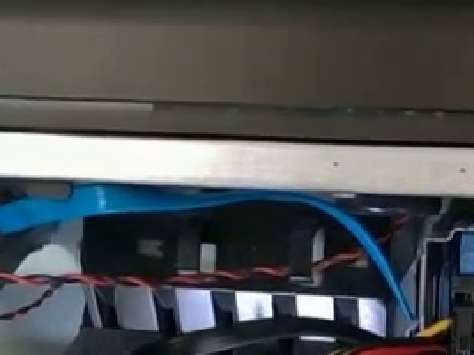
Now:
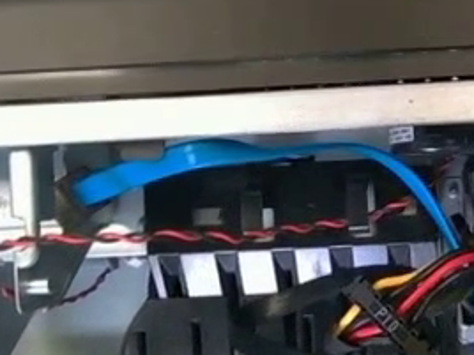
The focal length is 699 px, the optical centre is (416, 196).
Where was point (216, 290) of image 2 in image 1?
[152, 325]
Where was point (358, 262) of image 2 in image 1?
[302, 311]
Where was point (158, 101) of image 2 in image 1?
[62, 138]
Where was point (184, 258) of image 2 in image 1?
[119, 289]
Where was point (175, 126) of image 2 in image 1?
[79, 167]
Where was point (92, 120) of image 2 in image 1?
out of view
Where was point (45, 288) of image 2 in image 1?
out of view
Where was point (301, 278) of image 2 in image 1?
[242, 319]
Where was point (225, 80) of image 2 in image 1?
[135, 122]
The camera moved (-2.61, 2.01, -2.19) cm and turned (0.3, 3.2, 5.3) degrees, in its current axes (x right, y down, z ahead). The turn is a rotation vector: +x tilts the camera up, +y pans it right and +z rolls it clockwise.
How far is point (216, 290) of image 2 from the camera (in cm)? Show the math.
Match in image 1: (152, 325)
Lens distortion: small
Corrected for the turn = (152, 325) rotated by (-0.3, -3.2, -5.3) degrees = (120, 358)
Parallax in x = 120 - 216 = -96 px
Pixels from centre = 120 - 416 = -296 px
Depth = (focal length * move right - pixels from centre * move ahead) / parallax = (699 * (-2.61) - (-296) * (-2.19)) / (-96) = (-1824.39 - 648.24) / (-96) = -2472.63 / (-96) = 25.8 cm
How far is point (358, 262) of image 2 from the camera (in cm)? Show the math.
Match in image 1: (302, 311)
Lens distortion: small
Corrected for the turn = (302, 311) rotated by (-0.3, -3.2, -5.3) degrees = (273, 328)
Parallax in x = 273 - 358 = -85 px
Pixels from centre = 273 - 416 = -143 px
Depth = (focal length * move right - pixels from centre * move ahead) / parallax = (699 * (-2.61) - (-143) * (-2.19)) / (-85) = (-1824.39 - 313.17) / (-85) = -2137.56 / (-85) = 25.1 cm
